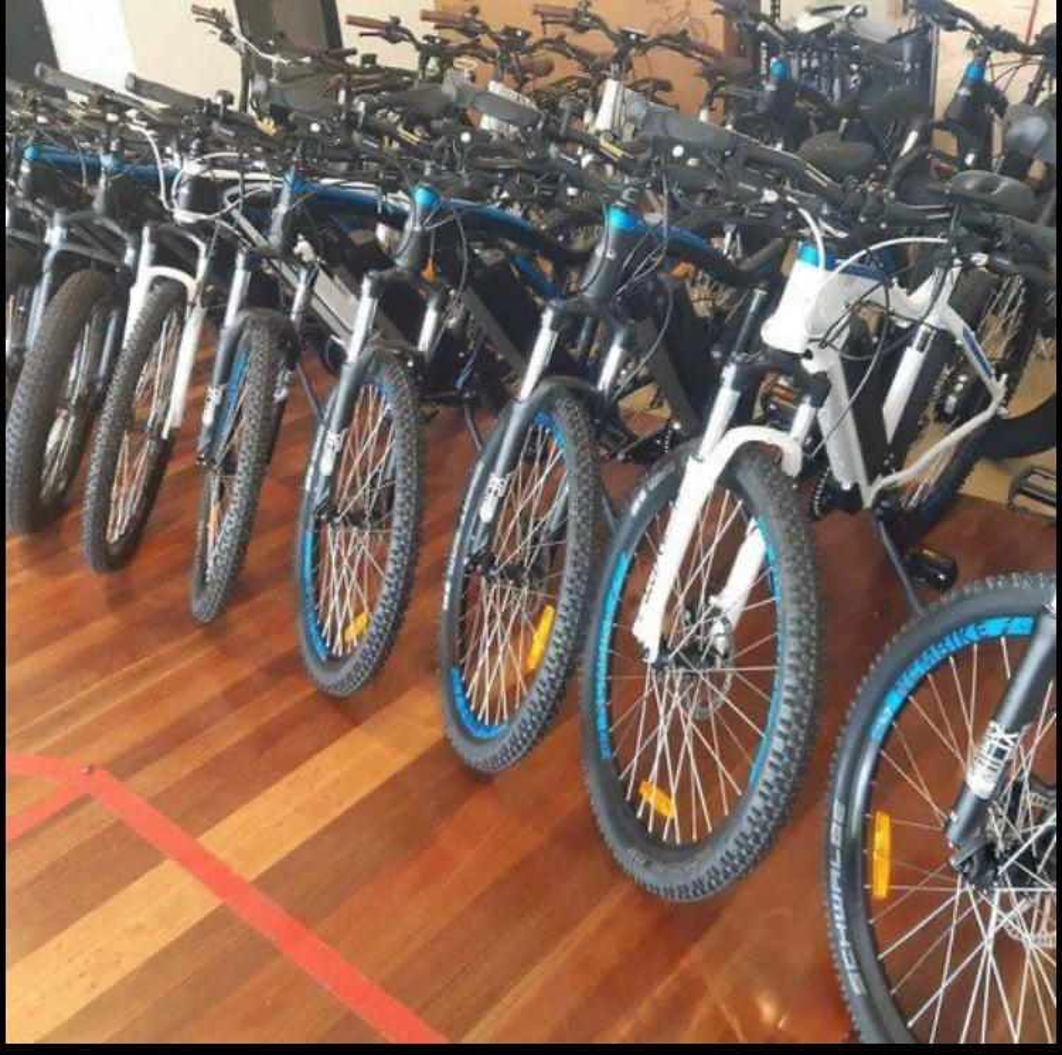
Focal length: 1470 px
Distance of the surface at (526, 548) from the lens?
Maybe 243.1 cm.

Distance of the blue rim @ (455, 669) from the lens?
Maybe 240.8 cm.

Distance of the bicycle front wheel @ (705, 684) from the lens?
Maybe 229.3 cm.

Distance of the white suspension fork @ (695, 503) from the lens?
Maybe 206.1 cm.

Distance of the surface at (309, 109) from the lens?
Maybe 258.2 cm.

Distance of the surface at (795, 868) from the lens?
Maybe 220.9 cm.

